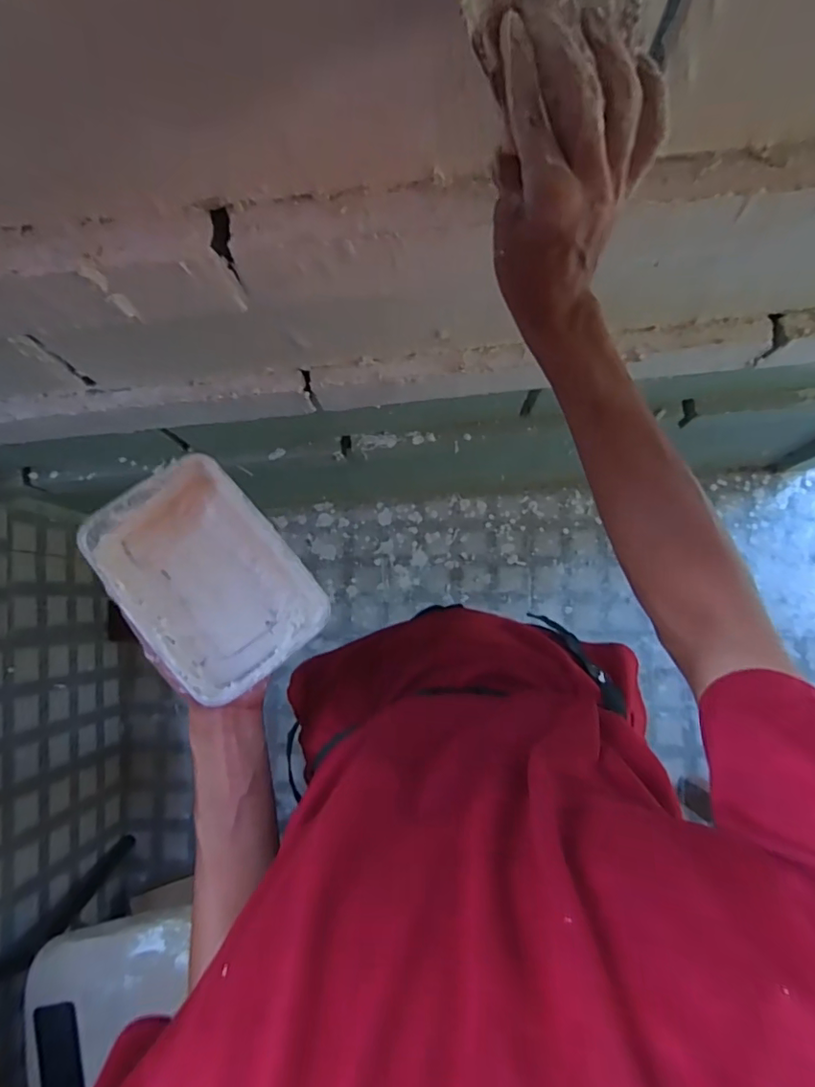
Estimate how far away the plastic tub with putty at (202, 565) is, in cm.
41.4
